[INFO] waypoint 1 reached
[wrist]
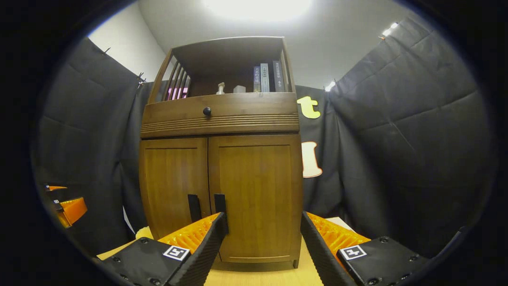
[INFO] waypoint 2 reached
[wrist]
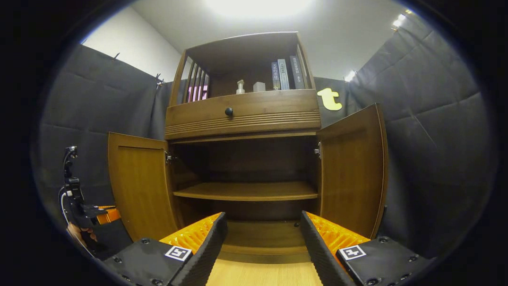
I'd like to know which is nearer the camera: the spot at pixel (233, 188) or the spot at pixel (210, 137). spot at pixel (210, 137)
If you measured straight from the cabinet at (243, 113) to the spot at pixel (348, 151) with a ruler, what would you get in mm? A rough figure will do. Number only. 331
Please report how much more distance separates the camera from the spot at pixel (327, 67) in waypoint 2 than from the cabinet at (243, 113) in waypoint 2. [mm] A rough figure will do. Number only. 836
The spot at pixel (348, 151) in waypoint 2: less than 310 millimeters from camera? yes
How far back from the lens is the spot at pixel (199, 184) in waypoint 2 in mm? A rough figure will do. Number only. 686
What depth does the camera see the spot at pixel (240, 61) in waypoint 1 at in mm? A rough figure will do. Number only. 738
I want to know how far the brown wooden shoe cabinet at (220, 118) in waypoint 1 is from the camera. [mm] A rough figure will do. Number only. 456
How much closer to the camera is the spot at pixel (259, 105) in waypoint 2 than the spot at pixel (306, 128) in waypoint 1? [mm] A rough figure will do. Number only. 716
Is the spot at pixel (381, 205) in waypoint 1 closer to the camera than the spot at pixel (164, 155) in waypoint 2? no
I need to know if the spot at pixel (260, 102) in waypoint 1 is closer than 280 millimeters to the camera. no
